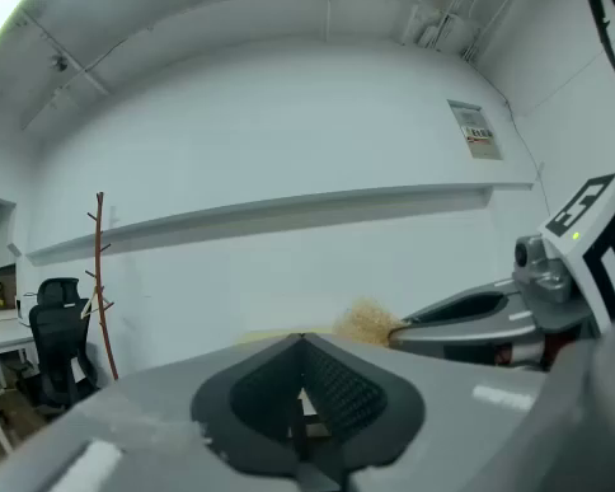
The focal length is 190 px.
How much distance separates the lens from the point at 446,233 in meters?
1.146

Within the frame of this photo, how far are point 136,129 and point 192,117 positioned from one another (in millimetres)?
555

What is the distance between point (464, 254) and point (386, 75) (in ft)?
4.771

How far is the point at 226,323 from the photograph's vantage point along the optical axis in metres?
1.068

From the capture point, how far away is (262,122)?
1046mm

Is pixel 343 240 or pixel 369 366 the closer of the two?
pixel 369 366

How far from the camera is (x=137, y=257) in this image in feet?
3.562

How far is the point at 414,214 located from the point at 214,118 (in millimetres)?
1480

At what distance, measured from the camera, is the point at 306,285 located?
3.614ft

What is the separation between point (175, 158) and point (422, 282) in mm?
1771

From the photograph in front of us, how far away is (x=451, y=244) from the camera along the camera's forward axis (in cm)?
113.9

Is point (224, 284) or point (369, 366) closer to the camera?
point (369, 366)

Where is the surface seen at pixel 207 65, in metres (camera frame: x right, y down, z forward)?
(-0.836, -1.540, 1.112)

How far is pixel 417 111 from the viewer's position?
42.94 inches

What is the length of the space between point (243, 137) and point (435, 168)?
121.9cm

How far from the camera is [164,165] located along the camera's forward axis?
100.5cm

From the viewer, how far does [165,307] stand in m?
1.062

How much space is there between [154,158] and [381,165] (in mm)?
1497

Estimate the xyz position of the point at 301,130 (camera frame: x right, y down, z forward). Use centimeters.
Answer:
(-2.8, -70.1, 104.4)

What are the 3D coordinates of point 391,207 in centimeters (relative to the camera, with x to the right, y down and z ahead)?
(53.8, -23.7, 115.4)
